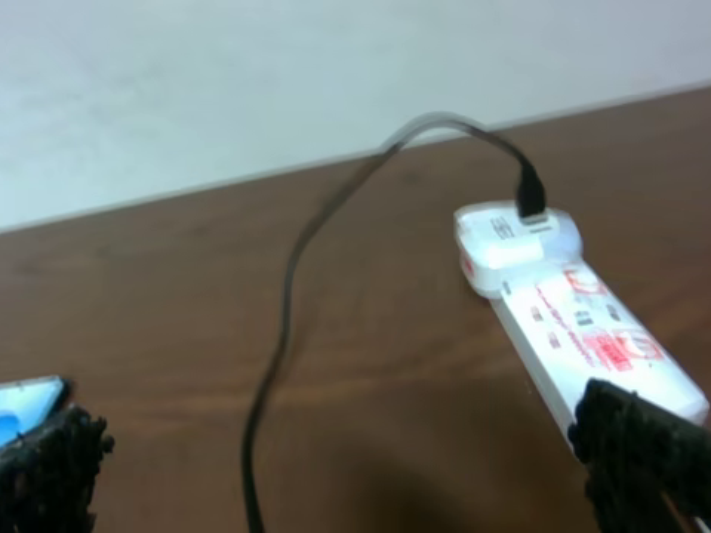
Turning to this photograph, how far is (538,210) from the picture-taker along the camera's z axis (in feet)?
1.006

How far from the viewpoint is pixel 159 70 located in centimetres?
49.6

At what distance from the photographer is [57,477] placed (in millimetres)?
78

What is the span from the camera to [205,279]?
16.59 inches

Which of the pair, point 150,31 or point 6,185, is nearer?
point 150,31

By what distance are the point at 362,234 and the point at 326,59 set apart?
8.26 inches

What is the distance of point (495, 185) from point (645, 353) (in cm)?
24.5

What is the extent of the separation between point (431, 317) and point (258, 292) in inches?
5.67

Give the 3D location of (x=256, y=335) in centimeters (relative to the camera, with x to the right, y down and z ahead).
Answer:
(-7.3, 5.1, 35.1)

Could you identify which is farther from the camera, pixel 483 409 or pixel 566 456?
pixel 483 409

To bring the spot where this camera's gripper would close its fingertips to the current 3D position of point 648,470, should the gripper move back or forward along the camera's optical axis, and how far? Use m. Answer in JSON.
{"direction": "back", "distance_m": 0.018}

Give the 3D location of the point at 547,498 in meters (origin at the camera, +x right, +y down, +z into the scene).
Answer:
(0.089, 0.108, 0.230)

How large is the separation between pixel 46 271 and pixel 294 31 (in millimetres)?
359

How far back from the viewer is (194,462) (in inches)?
10.66

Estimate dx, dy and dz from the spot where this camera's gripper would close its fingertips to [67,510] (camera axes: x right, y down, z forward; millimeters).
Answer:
(-44, 9, -13)

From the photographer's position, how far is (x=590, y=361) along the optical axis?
0.257 meters

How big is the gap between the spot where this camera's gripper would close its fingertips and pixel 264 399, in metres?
0.219

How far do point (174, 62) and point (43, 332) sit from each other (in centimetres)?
30.1

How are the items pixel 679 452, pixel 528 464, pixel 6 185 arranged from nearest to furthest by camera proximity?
1. pixel 679 452
2. pixel 528 464
3. pixel 6 185

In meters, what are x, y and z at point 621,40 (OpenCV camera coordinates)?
(0.285, -0.244, 0.536)

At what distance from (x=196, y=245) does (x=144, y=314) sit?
0.103m

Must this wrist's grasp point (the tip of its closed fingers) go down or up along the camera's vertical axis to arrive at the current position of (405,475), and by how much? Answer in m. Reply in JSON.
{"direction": "down", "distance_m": 0.073}

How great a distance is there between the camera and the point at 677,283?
13.06 inches

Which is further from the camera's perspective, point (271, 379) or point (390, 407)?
point (271, 379)

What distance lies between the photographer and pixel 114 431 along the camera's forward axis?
0.296m

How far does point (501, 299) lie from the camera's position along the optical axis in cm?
31.2

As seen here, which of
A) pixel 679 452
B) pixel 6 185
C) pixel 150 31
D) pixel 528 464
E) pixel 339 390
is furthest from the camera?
pixel 6 185
